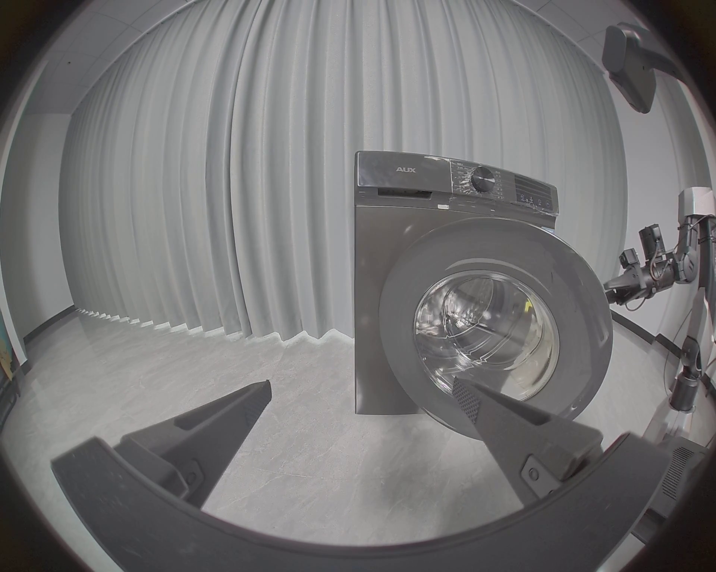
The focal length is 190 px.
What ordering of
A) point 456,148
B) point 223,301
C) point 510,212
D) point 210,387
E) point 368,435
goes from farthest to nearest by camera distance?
point 223,301 → point 456,148 → point 210,387 → point 368,435 → point 510,212

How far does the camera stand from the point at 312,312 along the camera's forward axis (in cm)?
105.9

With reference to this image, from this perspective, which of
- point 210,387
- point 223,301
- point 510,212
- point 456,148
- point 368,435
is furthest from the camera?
point 223,301

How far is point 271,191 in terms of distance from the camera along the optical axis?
2.766 ft

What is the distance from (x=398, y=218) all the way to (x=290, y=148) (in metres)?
0.76

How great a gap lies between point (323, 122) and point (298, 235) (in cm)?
59.0

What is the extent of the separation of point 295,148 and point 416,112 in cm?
62.1

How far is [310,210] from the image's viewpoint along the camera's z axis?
2.907 ft

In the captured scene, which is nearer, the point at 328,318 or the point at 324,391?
the point at 324,391

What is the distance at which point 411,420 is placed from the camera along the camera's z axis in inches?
24.54

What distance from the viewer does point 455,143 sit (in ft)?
2.55

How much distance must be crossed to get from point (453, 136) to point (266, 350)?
1.53 metres

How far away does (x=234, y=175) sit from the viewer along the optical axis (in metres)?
0.78

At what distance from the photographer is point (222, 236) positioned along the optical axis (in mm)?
904

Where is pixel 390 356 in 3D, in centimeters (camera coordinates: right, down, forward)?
(8.7, 18.9, 50.0)

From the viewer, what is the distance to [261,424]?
1.909 feet

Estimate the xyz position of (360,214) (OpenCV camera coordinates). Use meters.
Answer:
(0.007, -0.159, 0.416)

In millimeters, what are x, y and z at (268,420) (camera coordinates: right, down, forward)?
(-339, 512, 602)

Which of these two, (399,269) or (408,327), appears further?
(408,327)

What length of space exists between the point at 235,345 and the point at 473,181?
134.2 centimetres

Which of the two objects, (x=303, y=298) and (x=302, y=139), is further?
(x=303, y=298)

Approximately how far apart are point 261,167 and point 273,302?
0.71 meters

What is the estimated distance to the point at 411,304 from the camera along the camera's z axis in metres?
0.45
